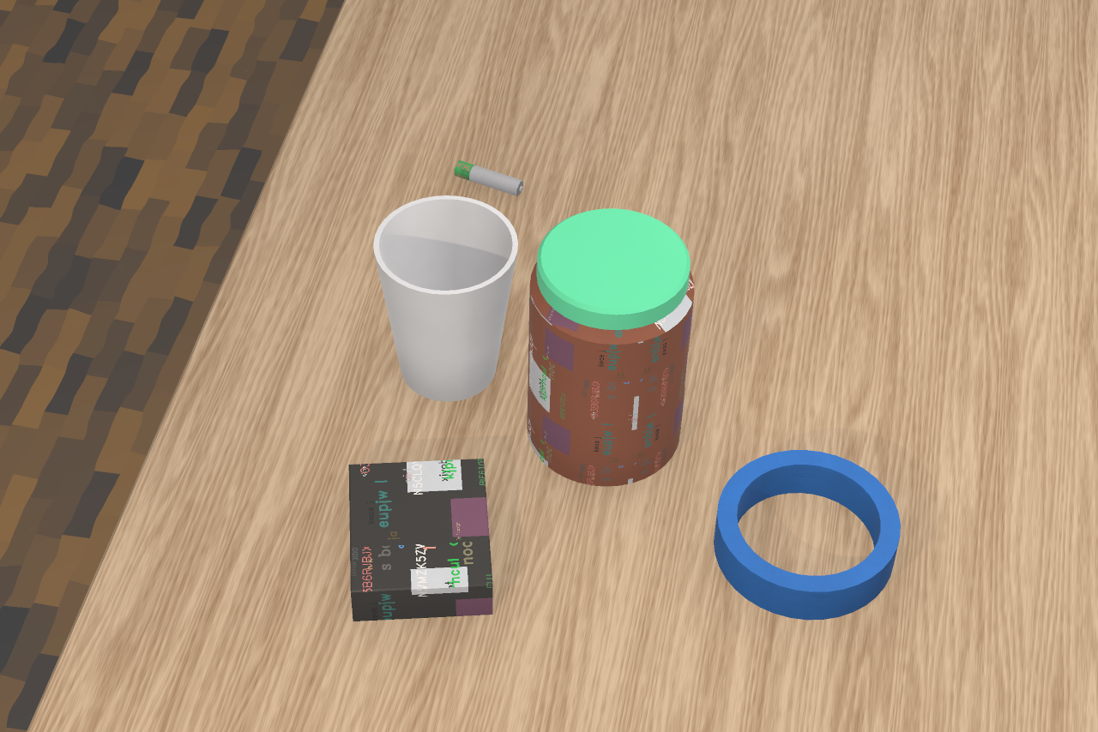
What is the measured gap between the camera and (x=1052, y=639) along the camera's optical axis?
107.9 cm

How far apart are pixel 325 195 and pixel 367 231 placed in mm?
43

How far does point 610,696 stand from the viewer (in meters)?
1.049

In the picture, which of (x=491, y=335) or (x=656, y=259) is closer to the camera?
(x=656, y=259)

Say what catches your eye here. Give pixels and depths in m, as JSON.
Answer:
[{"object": "battery", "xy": [488, 177], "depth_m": 1.304}, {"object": "box", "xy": [419, 540], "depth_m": 1.081}]

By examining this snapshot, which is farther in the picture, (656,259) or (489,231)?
(489,231)

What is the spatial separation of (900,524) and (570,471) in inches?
7.05

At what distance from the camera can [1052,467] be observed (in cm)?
116.0

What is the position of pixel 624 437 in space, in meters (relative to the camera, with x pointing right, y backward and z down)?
(0.040, -1.108, 0.038)

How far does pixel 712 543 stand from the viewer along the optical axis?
3.666 feet

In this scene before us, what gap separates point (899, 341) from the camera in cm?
122.5

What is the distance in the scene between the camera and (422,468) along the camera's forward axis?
1.115 meters

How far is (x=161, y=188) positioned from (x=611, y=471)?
5.517 ft

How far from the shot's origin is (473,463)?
3.670ft

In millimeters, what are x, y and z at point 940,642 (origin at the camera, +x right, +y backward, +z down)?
(203, -1076, 143)

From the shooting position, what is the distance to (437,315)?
112.1 centimetres

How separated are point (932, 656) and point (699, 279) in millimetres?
296

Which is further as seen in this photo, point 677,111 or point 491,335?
point 677,111
